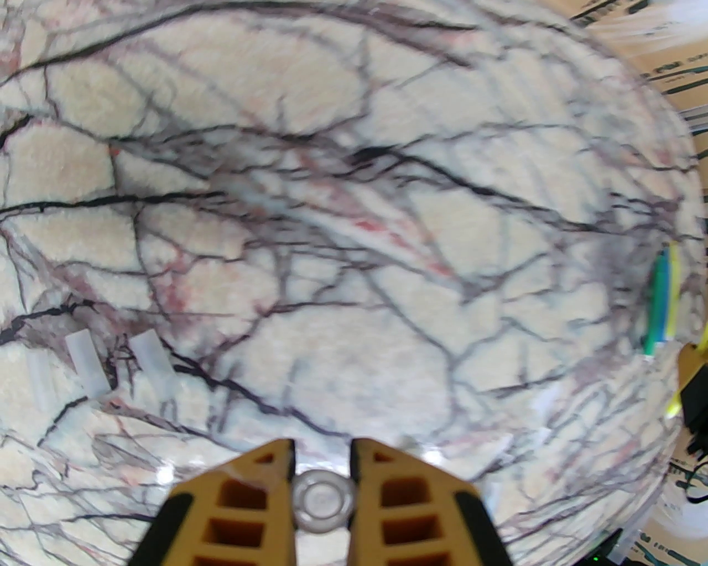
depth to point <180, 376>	17.9 cm.
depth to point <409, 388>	20.7 cm.
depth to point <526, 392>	22.9 cm.
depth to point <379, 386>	20.3 cm.
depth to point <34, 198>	15.8 cm.
